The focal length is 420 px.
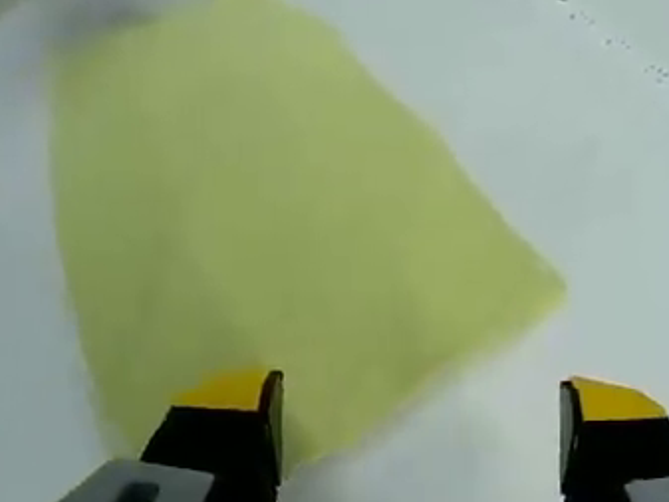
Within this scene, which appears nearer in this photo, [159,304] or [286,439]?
[286,439]

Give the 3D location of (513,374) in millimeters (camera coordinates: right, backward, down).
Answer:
(74, -166, 56)

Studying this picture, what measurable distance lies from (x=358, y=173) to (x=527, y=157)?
0.10m

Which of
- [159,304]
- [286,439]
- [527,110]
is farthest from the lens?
[527,110]

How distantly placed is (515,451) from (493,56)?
25.0 centimetres

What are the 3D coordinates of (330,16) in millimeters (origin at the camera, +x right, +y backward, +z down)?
(-9, -289, -179)

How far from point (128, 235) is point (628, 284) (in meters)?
0.26

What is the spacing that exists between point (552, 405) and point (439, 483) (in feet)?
0.19

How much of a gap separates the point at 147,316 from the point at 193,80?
0.16 metres

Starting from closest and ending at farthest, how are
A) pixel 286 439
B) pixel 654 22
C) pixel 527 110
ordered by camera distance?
pixel 286 439, pixel 527 110, pixel 654 22

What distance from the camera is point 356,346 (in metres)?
0.17

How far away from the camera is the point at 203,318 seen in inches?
7.42

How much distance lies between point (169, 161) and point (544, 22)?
0.997 feet

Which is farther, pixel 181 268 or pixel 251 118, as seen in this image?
pixel 251 118

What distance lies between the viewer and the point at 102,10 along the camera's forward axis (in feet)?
1.12

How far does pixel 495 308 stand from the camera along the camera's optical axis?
175 millimetres

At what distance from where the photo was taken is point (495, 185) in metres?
0.21

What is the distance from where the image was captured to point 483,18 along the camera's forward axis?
0.917 ft

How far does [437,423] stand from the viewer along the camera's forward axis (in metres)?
0.16

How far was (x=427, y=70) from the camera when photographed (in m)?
0.25

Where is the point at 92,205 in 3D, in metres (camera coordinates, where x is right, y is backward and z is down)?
(-0.148, -0.224, -0.021)

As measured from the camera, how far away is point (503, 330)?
171 millimetres

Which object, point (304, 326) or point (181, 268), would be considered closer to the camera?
point (304, 326)
